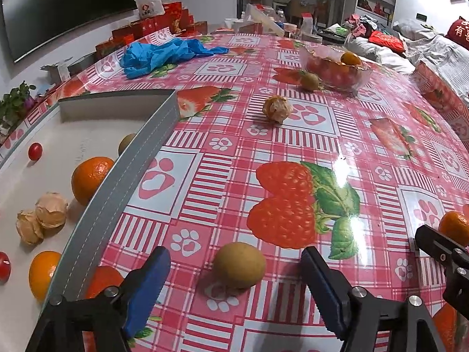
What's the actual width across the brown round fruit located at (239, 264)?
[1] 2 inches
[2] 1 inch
[2] 1 inch
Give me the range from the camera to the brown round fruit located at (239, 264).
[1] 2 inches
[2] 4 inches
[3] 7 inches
[2] 4 inches
